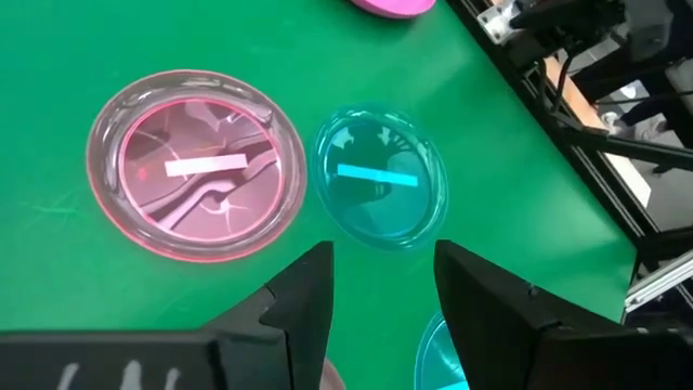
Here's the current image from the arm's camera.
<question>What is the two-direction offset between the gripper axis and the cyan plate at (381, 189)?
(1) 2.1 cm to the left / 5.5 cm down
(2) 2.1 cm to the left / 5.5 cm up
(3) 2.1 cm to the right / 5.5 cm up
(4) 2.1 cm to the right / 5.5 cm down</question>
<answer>(4)</answer>
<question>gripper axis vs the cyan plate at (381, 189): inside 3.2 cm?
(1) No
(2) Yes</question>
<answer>(1)</answer>
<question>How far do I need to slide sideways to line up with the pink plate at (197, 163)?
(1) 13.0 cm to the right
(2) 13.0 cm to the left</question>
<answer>(2)</answer>
